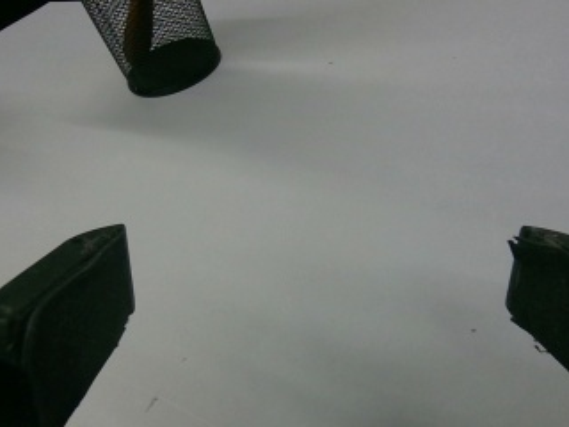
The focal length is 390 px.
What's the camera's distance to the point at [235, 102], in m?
0.274 meters
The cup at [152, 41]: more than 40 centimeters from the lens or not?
No
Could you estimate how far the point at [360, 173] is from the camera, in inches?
7.9 inches
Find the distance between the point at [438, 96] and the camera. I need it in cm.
22.8 centimeters
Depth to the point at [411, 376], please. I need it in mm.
134 millimeters
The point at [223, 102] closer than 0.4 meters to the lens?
Yes
